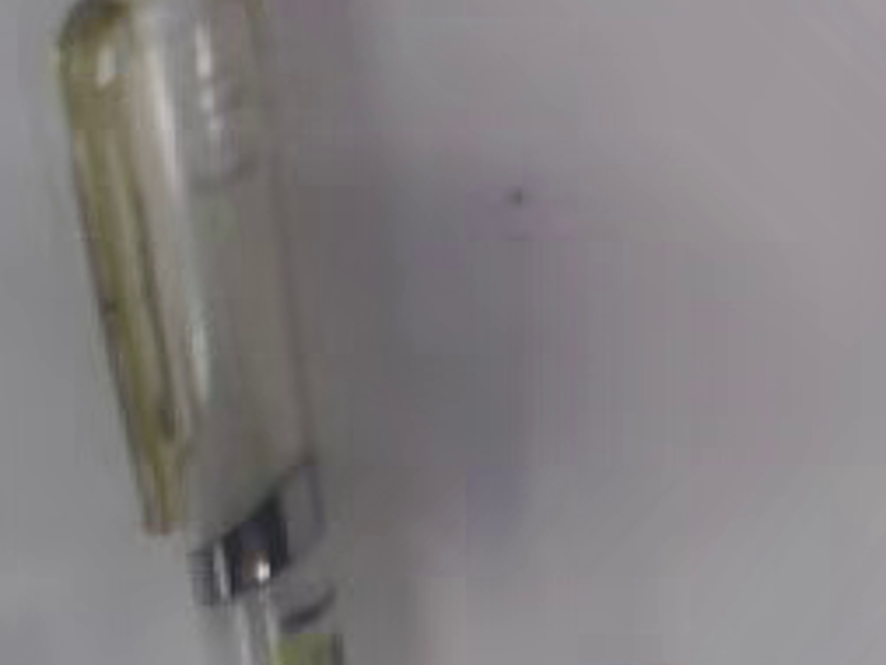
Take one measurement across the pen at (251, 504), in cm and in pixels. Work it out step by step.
True span ≈ 1.4 cm
Endpoints: (145, 519), (319, 496)
Span in pixels = √((319 - 145)² + (519 - 496)²) = 176 px
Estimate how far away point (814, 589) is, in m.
0.146
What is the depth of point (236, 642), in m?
0.138
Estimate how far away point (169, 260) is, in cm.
12.7
